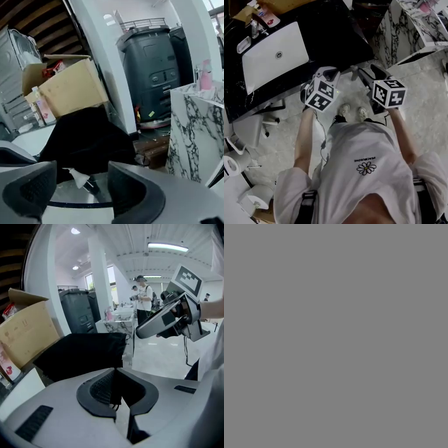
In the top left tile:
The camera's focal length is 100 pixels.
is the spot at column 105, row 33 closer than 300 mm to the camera No.
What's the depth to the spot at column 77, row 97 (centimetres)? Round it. 57 cm.
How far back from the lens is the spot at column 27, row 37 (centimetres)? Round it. 75 cm.
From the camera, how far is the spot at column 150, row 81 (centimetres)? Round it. 92 cm.
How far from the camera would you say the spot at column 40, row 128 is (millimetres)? 518 mm.
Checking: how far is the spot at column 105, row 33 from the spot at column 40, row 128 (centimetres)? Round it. 87 cm.
